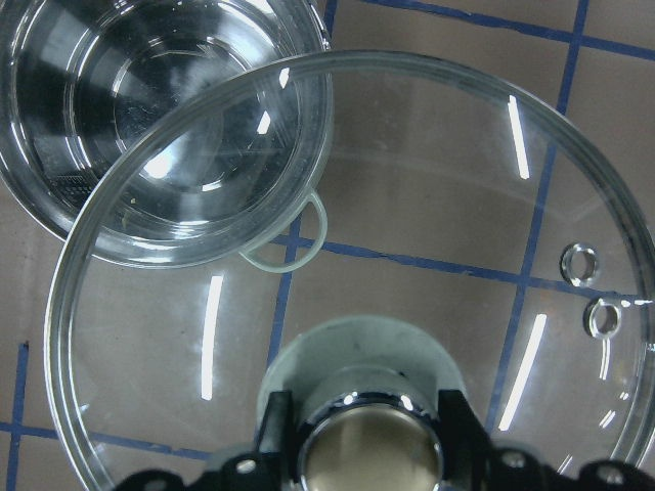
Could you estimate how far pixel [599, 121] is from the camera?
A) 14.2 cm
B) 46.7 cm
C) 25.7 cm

B)

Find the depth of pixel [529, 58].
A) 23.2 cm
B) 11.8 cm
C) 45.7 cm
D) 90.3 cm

C)

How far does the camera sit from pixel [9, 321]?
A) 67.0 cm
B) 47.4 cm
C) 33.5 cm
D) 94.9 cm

B)

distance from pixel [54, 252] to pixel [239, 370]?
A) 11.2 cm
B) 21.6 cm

B)

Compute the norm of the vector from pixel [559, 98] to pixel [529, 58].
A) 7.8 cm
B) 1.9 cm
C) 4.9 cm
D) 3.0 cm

C)

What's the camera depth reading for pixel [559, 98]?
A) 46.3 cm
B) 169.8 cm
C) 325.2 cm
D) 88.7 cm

A)

